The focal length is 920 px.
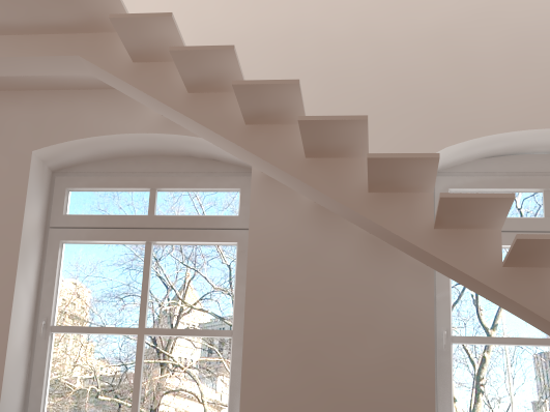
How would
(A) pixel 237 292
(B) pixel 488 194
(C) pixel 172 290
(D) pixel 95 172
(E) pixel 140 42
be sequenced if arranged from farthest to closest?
(C) pixel 172 290
(D) pixel 95 172
(A) pixel 237 292
(E) pixel 140 42
(B) pixel 488 194

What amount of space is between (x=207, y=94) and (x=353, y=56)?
111 cm

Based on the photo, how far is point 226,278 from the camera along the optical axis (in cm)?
714

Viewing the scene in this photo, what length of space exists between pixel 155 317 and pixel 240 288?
6.58ft

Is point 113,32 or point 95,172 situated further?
point 95,172

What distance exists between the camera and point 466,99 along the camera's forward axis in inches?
202

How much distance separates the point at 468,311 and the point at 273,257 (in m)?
2.44

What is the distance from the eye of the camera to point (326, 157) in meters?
4.40

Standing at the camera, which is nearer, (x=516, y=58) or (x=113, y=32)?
(x=113, y=32)

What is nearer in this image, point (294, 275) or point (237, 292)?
point (294, 275)

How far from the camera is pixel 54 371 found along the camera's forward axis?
7.05 metres

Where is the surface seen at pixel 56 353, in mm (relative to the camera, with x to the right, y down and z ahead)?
(-1706, 1152, 7090)

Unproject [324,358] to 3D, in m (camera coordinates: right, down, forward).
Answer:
(0.26, 0.79, 4.77)

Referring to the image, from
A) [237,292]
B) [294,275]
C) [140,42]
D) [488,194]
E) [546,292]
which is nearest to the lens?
[488,194]

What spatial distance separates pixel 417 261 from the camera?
487 cm

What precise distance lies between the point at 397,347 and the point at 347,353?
257 mm

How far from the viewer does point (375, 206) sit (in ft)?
14.1

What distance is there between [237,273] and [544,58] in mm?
2096

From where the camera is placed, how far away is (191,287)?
7.14 m

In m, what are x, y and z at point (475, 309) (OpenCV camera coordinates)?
(1.49, 0.76, 6.86)

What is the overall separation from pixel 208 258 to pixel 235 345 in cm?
209

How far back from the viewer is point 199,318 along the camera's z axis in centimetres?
706

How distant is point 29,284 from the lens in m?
5.28
